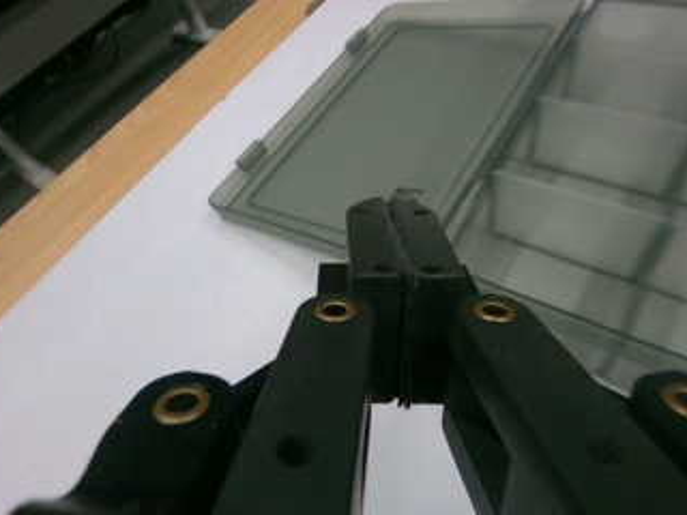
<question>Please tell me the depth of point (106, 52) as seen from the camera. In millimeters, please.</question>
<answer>approx. 1855 millimetres</answer>
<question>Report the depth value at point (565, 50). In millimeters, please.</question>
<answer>approx. 219 millimetres</answer>
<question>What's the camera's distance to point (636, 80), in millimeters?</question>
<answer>approx. 219 millimetres</answer>
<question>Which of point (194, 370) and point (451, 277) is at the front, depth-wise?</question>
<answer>point (451, 277)</answer>
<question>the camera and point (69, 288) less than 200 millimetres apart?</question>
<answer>no</answer>
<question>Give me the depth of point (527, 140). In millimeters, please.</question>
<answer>approx. 215 millimetres</answer>
